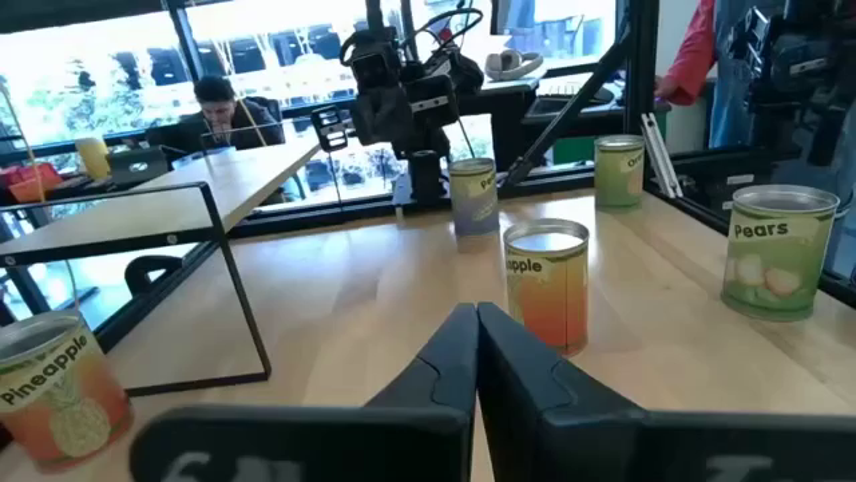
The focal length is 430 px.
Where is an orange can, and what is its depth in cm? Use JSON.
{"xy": [50, 388], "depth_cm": 29.6}
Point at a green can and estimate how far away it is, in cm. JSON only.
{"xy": [777, 252], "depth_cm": 34.0}
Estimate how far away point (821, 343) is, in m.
0.33
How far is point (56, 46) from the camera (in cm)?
253.4
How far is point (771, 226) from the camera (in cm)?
33.6
